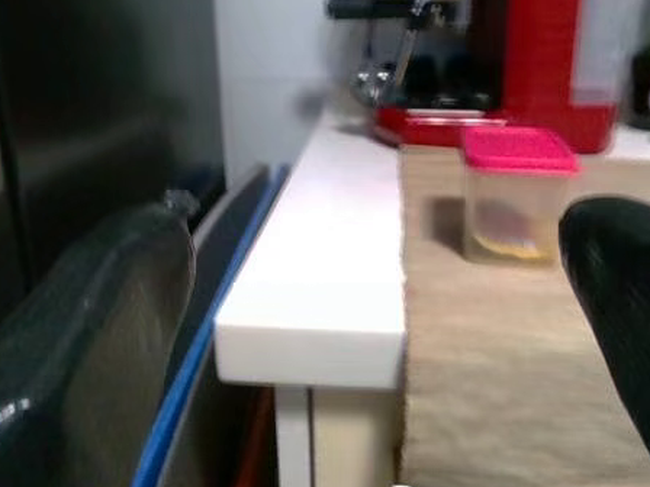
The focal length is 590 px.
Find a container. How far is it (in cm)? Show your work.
Pixel: (515, 202)
Edge pixels: (466, 193), (566, 193)
Size in pixels = 566 - 466 = 100 px
Actual size ≈ 5.5 cm
Depth = focal length * actual size / size in pixels = 590 * 5.5 / 100 = 32.5 cm
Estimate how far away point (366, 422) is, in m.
0.316
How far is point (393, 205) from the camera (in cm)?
45.0
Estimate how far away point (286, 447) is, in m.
0.331
